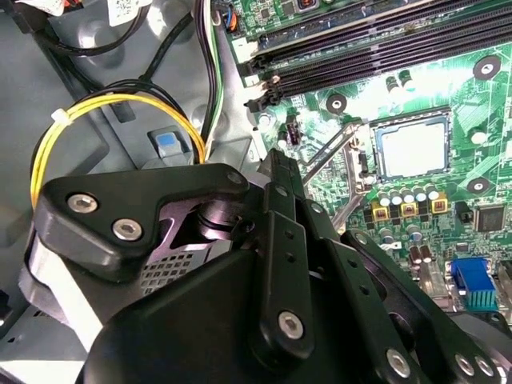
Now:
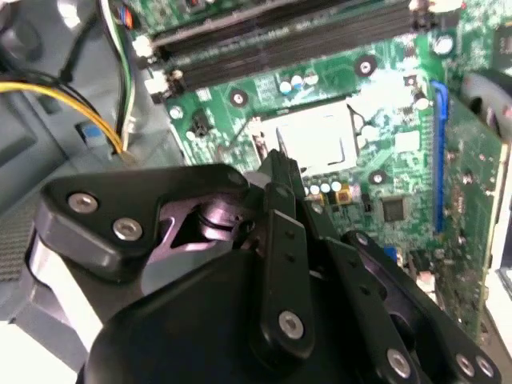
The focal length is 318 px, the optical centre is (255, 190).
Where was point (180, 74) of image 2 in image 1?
[278, 79]
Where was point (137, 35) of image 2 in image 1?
[233, 38]
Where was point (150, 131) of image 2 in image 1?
[230, 139]
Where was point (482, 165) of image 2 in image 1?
out of view
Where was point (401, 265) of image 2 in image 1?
[490, 275]
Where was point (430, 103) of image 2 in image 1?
out of view
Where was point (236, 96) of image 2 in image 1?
[334, 101]
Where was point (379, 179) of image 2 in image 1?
[480, 187]
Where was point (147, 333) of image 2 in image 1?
on the gripper
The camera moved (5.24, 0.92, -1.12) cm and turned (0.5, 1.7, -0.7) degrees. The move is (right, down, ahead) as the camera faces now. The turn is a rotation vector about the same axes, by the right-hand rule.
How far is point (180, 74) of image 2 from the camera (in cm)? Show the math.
Match in image 1: (278, 79)
Lens distortion: small
Corrected for the turn = (278, 79) rotated by (-0.5, -1.7, 0.7) degrees = (270, 83)
Disparity in x = 270 - 180 = 90 px
Pixels from centre = 270 - 255 = 15 px
Depth = (focal length * move right - pixels from centre * move ahead) / disparity = (318 * 5.24 - 15 * (-1.12)) / 90 = (1666.32 - (-16.8)) / 90 = 1683.12 / 90 = 18.7 cm
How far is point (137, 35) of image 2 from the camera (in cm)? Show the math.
Match in image 1: (233, 38)
Lens distortion: small
Corrected for the turn = (233, 38) rotated by (-0.5, -1.7, 0.7) degrees = (225, 41)
Disparity in x = 225 - 137 = 88 px
Pixels from centre = 225 - 255 = -30 px
Depth = (focal length * move right - pixels from centre * move ahead) / disparity = (318 * 5.24 - (-30) * (-1.12)) / 88 = (1666.32 - 33.6) / 88 = 1632.72 / 88 = 18.6 cm
